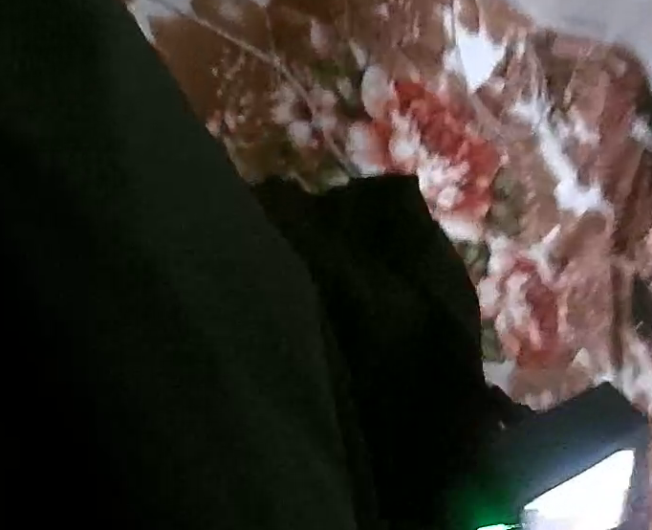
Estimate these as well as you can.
Checking: how far is the surface at column 465, row 60 from my camera right now, in centimetres?

About 66.4cm.

Which is the more distant of the surface at column 539, row 197 and the surface at column 638, row 232?

The surface at column 638, row 232.

Measure the straight-line distance from the surface at column 465, row 60 to the surface at column 638, row 232. [centimetres]

About 39.8cm.

